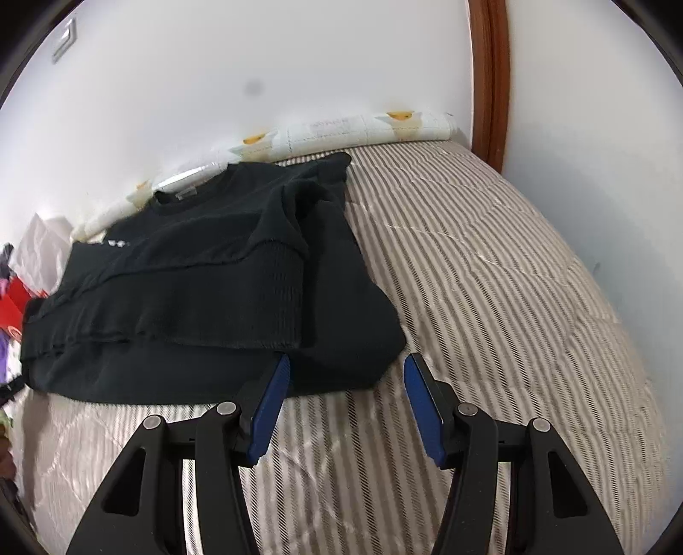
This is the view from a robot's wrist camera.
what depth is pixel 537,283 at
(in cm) 18 cm.
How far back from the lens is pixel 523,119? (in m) 0.31 m.
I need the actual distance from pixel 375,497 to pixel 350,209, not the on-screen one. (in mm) 249 mm.
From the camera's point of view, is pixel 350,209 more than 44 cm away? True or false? False.
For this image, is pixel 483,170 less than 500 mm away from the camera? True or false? True.
